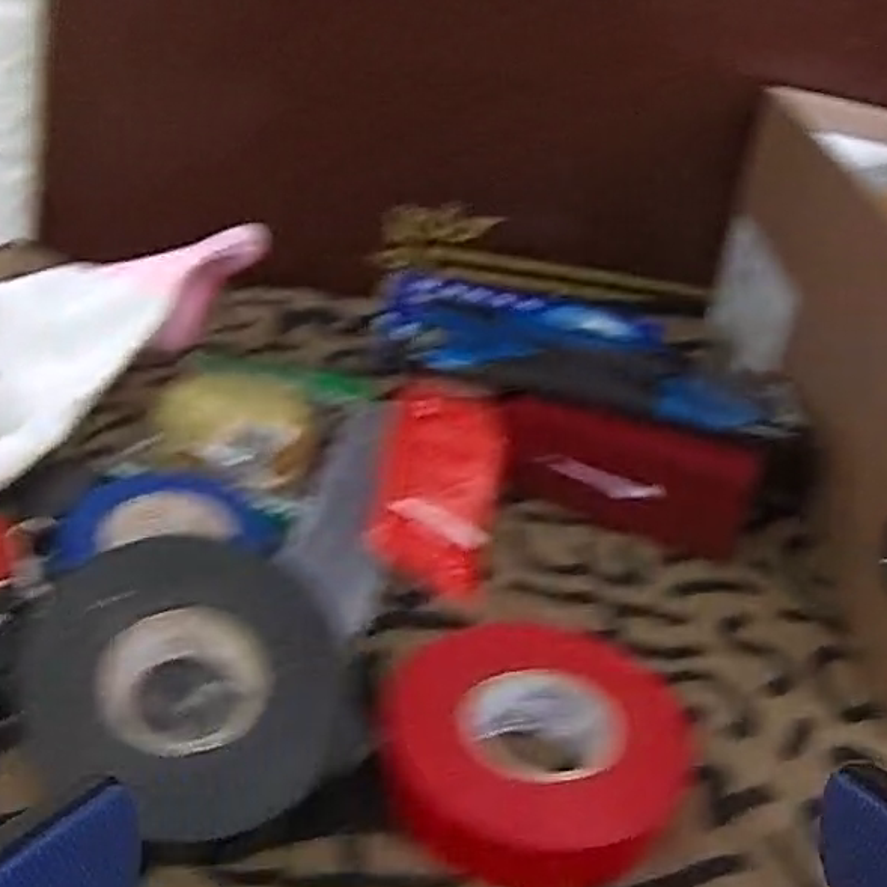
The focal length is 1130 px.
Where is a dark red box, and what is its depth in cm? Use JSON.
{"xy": [633, 472], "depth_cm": 36.2}
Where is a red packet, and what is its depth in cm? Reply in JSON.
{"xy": [438, 463], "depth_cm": 35.6}
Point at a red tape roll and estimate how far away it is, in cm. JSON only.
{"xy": [535, 749], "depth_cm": 26.4}
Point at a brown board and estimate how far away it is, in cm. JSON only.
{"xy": [515, 64], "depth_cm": 45.0}
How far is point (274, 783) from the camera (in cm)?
23.8
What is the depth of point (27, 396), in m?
0.33
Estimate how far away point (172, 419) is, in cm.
34.1
